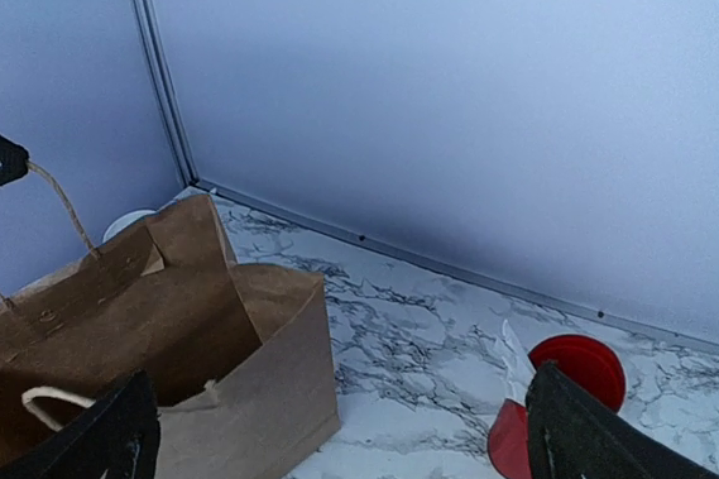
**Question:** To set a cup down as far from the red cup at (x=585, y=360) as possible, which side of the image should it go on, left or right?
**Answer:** Left

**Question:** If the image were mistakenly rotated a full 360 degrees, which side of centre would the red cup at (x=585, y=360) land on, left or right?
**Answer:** Right

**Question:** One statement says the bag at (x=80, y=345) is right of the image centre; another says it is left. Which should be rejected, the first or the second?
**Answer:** The first

